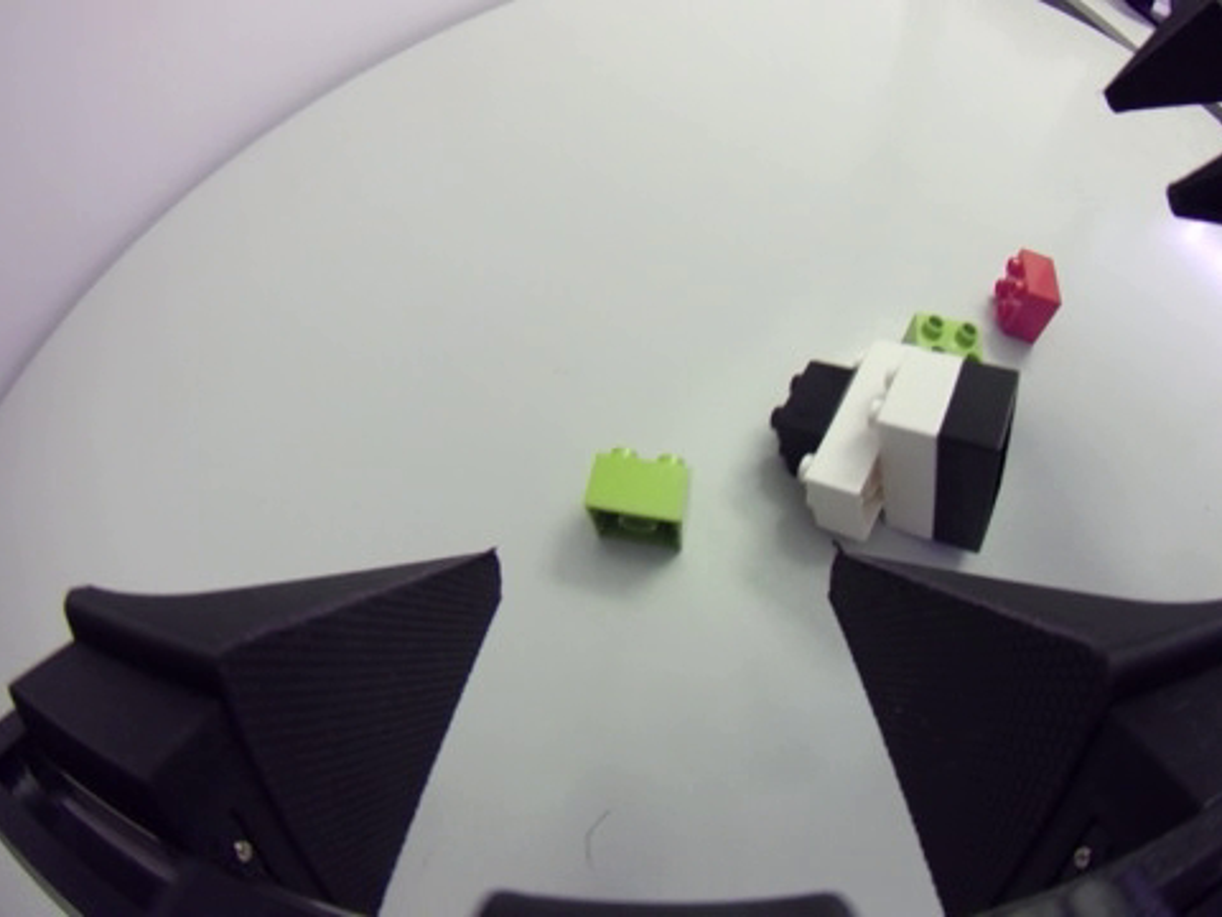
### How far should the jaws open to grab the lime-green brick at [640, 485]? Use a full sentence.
The true width of the lime-green brick at [640, 485] is 30 mm.

